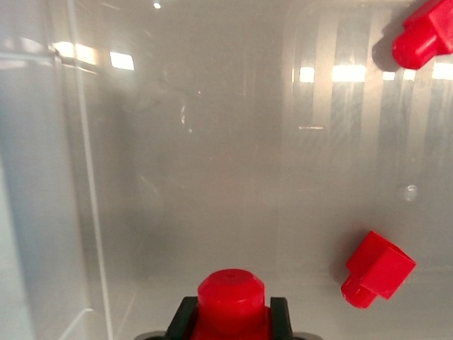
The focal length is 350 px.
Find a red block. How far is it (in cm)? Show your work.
Pixel: (378, 266)
Edge pixels: (351, 304), (395, 245)
Span in the image = sqrt((395 - 351)^2 + (304 - 245)^2) = 74 px
Physical span: about 5.9 cm
Depth = focal length * physical span / span in the image = 350 * 5.9 / 74 = 27.9 cm
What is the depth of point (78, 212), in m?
0.26
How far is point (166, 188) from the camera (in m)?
0.26
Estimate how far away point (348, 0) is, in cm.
23.7
